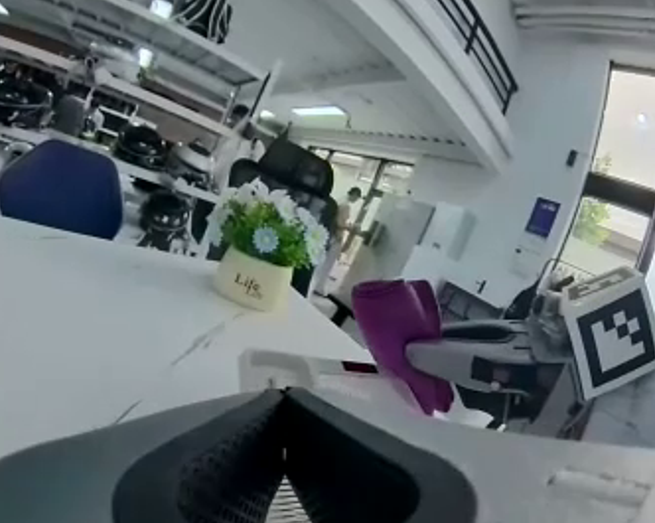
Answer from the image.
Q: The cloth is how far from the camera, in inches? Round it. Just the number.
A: 10
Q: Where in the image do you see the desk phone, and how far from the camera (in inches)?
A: Not in frame.
